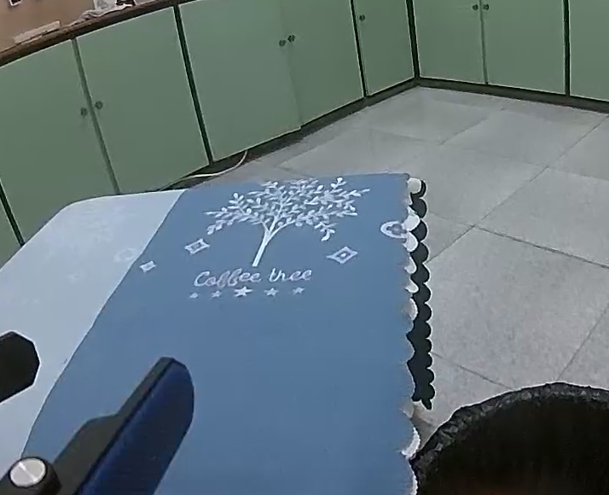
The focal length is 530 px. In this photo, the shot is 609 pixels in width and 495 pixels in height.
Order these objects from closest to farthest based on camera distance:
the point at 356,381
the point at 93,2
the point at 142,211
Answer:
the point at 356,381, the point at 142,211, the point at 93,2

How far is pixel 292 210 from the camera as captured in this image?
0.655 meters

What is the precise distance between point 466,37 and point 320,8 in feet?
2.535

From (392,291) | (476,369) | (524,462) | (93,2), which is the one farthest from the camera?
(93,2)

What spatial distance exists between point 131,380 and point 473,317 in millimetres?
890

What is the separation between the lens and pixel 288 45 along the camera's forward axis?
220.2 cm

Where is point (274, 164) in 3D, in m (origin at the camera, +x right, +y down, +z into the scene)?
(-0.131, -0.345, 2.181)

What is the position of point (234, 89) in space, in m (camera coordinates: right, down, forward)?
(-0.310, -0.651, 2.114)

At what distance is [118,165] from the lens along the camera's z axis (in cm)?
191.0

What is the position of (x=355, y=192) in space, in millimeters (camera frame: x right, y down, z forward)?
(64, -70, 660)

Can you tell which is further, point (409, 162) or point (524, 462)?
point (409, 162)

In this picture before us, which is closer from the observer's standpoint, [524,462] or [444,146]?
[524,462]

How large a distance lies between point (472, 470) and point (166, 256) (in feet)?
1.472

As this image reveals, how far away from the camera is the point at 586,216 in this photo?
1.373 meters

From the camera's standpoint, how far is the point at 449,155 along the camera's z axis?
191.1 cm

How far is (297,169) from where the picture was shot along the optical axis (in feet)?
6.879

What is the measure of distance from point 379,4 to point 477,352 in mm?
2036

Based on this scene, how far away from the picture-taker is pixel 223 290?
1.751 ft

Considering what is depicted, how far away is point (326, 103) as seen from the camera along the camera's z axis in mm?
2440

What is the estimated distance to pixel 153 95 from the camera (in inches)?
75.09

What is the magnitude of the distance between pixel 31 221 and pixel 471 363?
5.146 feet

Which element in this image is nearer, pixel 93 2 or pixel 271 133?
pixel 93 2

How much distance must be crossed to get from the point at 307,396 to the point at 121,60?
5.731ft
